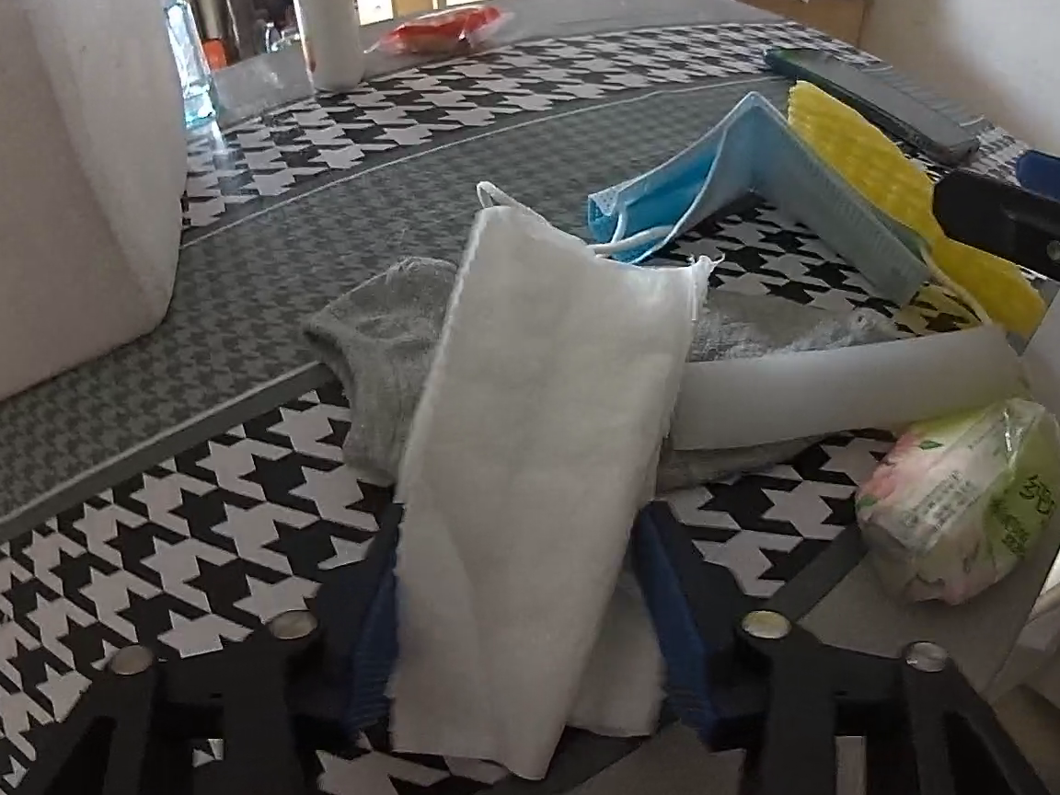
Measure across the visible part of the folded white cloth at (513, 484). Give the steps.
Actual span ≈ 5.0 cm
Edges: (399, 470), (647, 501)
Apparent span = sqrt((647 - 399)^2 + (501 - 470)^2) = 250 px
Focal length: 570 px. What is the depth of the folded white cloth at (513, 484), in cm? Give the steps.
Distance = focal length * actual span / apparent span = 570 * 5.0 / 250 = 11.4 cm
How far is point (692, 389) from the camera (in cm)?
13.4
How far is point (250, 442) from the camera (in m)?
0.147
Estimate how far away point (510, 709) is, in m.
0.093
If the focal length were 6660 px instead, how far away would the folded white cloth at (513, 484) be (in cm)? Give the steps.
Distance = focal length * actual span / apparent span = 6660 * 5.0 / 250 = 133.2 cm
